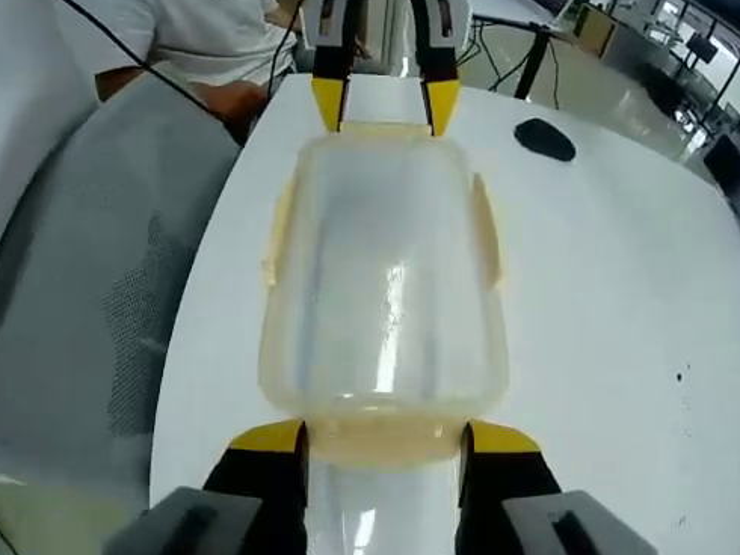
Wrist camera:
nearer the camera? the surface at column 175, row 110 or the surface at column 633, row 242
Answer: the surface at column 175, row 110
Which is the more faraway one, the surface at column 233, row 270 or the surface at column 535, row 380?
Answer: the surface at column 233, row 270
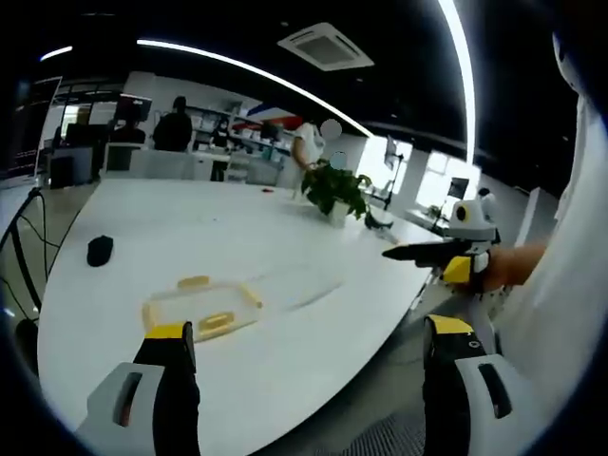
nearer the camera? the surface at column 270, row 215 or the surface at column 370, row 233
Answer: the surface at column 270, row 215
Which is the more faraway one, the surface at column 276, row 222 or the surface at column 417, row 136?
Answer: the surface at column 417, row 136
